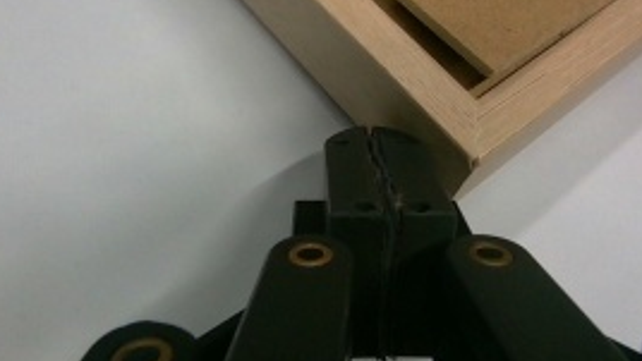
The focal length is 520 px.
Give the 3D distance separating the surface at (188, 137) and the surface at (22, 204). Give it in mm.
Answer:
37 mm
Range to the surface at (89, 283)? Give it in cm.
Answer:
10.4 cm
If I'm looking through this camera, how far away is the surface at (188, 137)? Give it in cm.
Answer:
11.8 cm
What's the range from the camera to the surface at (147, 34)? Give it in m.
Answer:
0.130 m
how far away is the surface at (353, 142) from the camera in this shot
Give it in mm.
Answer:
89 mm
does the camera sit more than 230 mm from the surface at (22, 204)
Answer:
no
